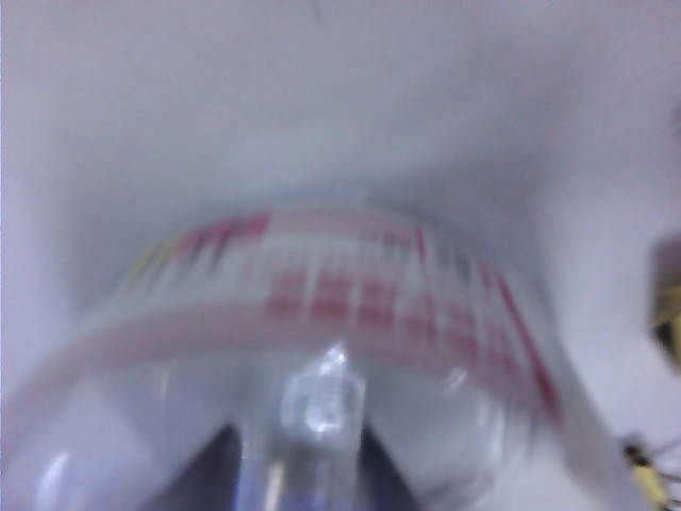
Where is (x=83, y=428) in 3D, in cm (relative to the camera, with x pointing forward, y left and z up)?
(11.4, 6.2, -4.1)

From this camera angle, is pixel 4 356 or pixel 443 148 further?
pixel 4 356

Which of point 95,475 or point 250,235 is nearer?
point 250,235

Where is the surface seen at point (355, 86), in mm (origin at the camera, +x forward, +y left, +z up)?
(79, -2, 27)

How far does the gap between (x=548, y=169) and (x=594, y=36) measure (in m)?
0.02

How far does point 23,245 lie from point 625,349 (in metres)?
0.12

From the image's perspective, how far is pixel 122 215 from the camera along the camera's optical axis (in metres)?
0.09

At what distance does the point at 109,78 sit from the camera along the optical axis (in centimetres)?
8.0

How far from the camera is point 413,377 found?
0.10 m

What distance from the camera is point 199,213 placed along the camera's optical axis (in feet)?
0.29

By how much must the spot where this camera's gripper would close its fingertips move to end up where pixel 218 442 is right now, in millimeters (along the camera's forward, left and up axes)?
(-6, 15, 2)

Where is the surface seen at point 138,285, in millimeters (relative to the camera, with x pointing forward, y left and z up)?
(91, 39, -6)

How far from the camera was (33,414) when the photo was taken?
113 millimetres

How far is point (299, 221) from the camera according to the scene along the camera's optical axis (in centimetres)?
8.5

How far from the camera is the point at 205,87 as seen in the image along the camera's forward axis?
0.08 meters

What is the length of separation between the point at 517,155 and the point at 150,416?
96mm

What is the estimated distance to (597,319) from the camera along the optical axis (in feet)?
0.31

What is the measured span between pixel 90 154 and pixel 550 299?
8.9 cm

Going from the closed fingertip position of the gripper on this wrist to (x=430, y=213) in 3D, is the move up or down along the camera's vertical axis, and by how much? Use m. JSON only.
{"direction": "up", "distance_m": 0.045}

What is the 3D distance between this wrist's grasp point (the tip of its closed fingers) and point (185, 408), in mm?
31

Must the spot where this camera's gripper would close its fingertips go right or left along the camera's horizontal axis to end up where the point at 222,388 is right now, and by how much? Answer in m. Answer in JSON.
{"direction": "left", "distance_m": 0.018}

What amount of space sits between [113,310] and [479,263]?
70 millimetres

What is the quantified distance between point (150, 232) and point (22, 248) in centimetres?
2.7

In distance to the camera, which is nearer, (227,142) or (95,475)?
(227,142)

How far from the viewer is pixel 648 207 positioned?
8.5cm
